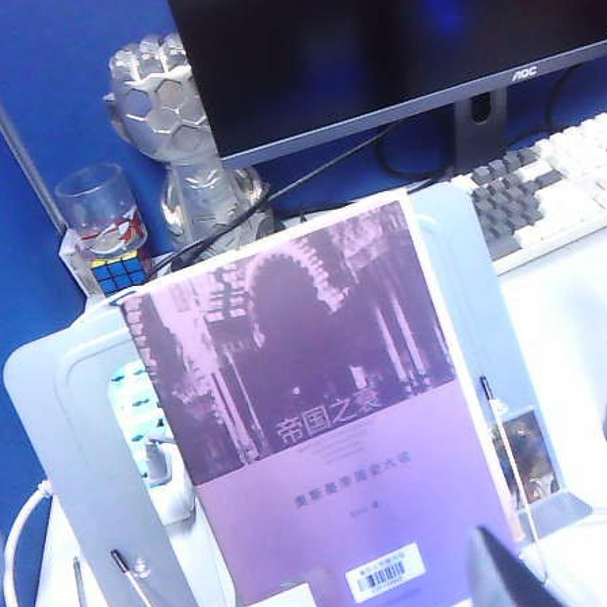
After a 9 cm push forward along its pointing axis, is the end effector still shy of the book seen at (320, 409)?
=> yes
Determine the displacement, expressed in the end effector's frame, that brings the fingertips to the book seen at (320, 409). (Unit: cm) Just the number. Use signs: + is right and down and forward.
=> [+2.2, +12.6, +17.9]
